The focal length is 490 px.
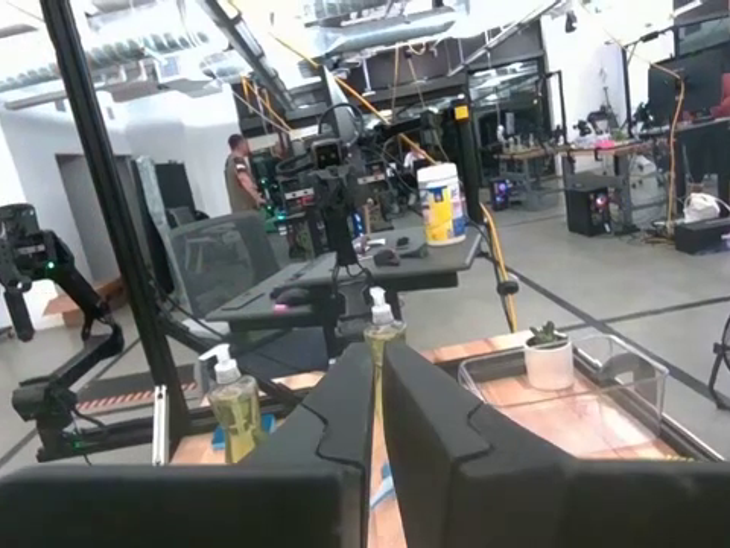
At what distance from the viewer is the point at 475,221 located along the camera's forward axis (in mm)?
1555

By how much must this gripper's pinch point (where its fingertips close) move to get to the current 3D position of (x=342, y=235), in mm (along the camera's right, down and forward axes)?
(-52, -102, 945)

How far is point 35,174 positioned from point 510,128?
17.962 feet

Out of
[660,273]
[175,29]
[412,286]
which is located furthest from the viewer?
[175,29]

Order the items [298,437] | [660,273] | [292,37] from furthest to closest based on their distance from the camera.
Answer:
1. [292,37]
2. [660,273]
3. [298,437]

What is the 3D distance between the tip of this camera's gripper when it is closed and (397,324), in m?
0.60

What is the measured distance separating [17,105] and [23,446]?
3863mm

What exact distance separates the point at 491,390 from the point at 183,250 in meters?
1.49

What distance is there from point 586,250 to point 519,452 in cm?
511.3

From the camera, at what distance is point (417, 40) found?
568.6cm

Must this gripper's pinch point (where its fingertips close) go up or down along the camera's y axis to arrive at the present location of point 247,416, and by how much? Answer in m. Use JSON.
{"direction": "down", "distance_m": 0.153}

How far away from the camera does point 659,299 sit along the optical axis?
10.961 feet

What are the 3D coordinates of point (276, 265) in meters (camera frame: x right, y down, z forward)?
(-0.404, -0.037, 2.201)

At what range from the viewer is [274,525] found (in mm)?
35

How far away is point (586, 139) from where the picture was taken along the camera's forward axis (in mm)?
5501

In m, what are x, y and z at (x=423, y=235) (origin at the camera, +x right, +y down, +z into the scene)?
(0.175, -0.118, 1.519)

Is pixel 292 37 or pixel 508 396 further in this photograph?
pixel 292 37

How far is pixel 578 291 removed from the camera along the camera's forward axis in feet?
12.25

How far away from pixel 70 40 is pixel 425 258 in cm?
89.3

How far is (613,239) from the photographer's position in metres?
4.90

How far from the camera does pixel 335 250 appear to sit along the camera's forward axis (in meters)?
1.09

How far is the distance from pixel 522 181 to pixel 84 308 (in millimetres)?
6261

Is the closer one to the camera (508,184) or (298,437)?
(298,437)

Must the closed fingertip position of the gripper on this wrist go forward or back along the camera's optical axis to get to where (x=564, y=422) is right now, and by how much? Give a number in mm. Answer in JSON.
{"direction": "forward", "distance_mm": 618}

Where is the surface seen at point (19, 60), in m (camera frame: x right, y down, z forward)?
(-3.168, -1.960, 4.268)

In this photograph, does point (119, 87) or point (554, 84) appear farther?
point (554, 84)

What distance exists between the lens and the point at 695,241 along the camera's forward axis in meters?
4.09
